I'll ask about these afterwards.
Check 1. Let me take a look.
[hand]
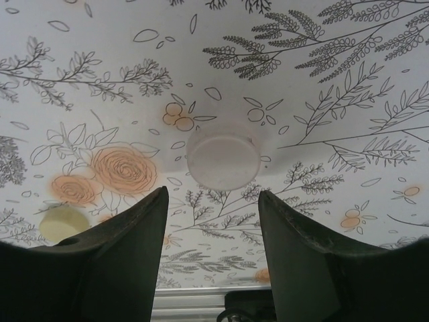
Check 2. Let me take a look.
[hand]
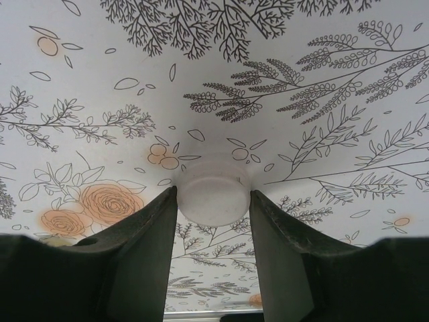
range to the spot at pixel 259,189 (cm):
15
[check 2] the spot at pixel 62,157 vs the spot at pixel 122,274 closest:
spot at pixel 122,274
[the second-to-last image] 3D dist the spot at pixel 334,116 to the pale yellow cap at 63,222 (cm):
19
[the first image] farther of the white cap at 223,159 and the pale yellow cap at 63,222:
pale yellow cap
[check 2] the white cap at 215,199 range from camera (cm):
14
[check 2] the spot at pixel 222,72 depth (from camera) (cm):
11
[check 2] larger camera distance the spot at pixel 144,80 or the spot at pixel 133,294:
spot at pixel 144,80
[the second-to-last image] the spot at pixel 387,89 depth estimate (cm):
12
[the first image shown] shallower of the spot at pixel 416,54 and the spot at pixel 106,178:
spot at pixel 416,54
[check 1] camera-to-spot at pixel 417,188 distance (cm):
16
